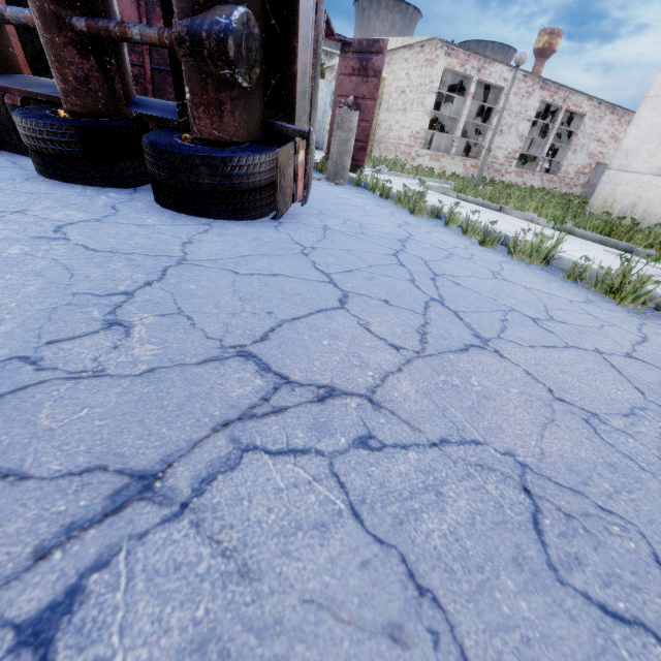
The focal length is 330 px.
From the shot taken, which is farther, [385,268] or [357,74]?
[357,74]

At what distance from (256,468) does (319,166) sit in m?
9.09

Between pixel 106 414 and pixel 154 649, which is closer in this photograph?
pixel 154 649

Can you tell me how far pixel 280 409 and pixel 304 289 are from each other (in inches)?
42.3

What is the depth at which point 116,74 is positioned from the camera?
3.33 metres

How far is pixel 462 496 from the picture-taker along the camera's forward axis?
985 mm

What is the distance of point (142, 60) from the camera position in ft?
25.9

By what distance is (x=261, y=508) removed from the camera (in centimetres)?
85

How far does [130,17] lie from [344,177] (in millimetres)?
6100

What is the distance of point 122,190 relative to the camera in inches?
141

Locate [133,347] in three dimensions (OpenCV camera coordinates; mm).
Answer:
(-791, 68, 1328)

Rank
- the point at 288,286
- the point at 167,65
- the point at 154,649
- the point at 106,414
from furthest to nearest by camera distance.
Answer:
the point at 167,65 > the point at 288,286 > the point at 106,414 > the point at 154,649

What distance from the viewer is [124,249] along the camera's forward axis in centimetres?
218

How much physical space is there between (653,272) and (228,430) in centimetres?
573

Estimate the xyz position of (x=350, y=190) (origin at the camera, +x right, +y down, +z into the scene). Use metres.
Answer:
(0.42, -2.89, 6.82)

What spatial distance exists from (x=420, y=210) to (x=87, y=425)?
530 cm

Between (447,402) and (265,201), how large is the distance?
2.82 m

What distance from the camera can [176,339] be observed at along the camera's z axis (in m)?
1.42

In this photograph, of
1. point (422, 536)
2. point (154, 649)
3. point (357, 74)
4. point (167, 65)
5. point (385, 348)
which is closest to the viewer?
point (154, 649)

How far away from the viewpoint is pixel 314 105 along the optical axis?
2.91 m

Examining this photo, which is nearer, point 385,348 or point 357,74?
point 385,348

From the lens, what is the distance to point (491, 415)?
1.33m

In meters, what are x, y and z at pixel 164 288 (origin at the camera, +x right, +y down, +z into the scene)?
(-0.90, -0.23, 1.80)
